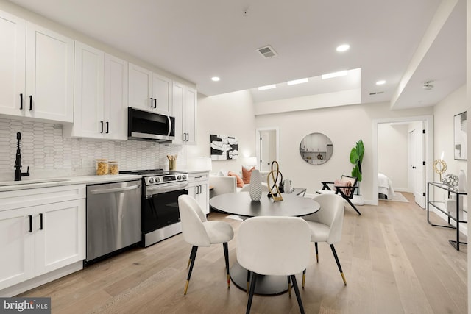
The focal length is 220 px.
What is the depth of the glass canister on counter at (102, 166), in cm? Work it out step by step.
Opposite edges: (102, 158), (102, 175)
Actual span ~ 21.2 cm
Span in the image = 175 - 158 = 17 px
Depth = focal length * actual span / span in the image = 220 * 21.2 / 17 = 274.4 cm
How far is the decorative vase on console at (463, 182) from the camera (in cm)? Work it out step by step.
Opposite edges: (462, 169), (462, 192)
Actual span ~ 32.2 cm
Span in the image = 192 - 169 = 23 px
Depth = focal length * actual span / span in the image = 220 * 32.2 / 23 = 308.0 cm
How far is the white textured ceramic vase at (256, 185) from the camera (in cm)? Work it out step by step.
Opposite edges: (255, 169), (255, 201)
Actual span ~ 32.8 cm
Span in the image = 201 - 169 = 32 px
Depth = focal length * actual span / span in the image = 220 * 32.8 / 32 = 225.5 cm
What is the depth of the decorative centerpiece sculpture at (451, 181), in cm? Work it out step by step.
Opposite edges: (441, 180), (458, 180)
Actual span ~ 26.5 cm
Span in the image = 458 - 441 = 17 px
Depth = focal length * actual span / span in the image = 220 * 26.5 / 17 = 342.9 cm
